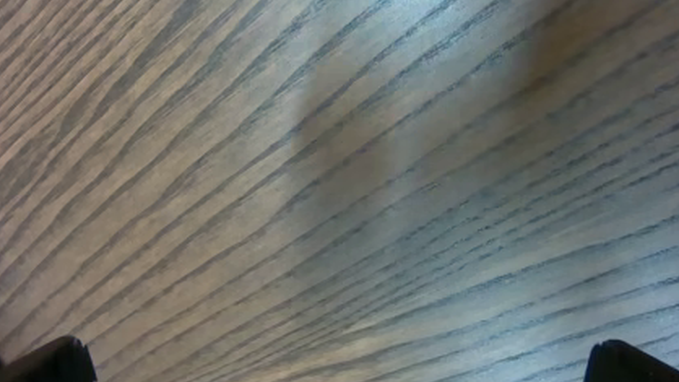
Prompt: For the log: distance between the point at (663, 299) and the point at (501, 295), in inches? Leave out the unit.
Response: 1.8

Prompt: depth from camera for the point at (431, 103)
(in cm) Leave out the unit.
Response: 14.9

